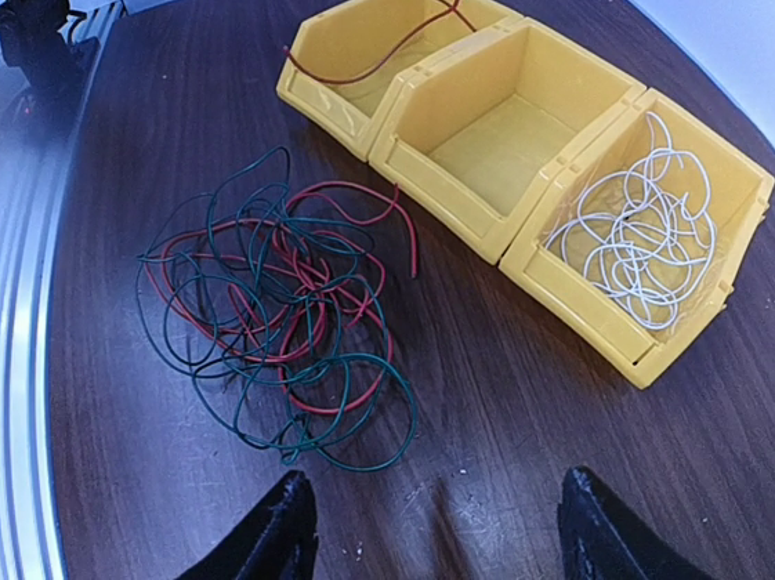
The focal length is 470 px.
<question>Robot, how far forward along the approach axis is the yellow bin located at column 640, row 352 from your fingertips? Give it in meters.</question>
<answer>0.142 meters</answer>
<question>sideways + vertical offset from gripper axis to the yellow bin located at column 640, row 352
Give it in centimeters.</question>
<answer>right: 11.9 centimeters / down: 7.0 centimeters</answer>
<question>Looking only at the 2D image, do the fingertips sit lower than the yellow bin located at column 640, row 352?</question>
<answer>yes</answer>
